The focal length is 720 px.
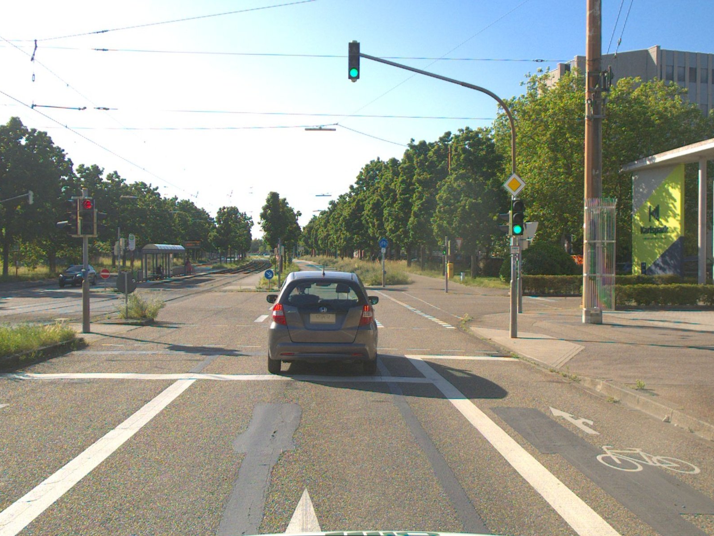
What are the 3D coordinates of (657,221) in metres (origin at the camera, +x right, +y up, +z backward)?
(20.46, 3.00, -49.42)

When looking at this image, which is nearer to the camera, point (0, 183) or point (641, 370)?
point (641, 370)

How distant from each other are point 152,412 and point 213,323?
12919 millimetres

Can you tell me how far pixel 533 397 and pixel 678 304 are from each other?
2402 cm

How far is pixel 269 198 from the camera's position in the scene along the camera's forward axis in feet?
181

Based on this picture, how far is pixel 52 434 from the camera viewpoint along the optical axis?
6.69 meters

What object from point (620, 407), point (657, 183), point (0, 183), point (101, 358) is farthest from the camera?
point (0, 183)

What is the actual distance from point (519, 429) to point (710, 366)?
5.87 metres

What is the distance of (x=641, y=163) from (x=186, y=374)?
45.2 meters

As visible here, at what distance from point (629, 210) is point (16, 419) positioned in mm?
53663

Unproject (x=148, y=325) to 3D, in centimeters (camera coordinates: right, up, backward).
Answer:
(-577, -151, -1989)

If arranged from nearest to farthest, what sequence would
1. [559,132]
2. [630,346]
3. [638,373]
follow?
[638,373]
[630,346]
[559,132]

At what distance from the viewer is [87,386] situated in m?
9.42

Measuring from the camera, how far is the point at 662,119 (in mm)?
49387

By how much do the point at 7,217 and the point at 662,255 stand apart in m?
54.7

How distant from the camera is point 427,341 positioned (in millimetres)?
16349

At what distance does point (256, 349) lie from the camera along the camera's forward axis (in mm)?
14291

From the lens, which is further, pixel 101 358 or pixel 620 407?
pixel 101 358

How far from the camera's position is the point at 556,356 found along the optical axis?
1368cm

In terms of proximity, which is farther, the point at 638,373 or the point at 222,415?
the point at 638,373

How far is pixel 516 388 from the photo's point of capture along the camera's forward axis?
10039mm

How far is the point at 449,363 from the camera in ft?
40.8

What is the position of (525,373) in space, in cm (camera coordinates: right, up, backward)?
(266, -159, -1143)
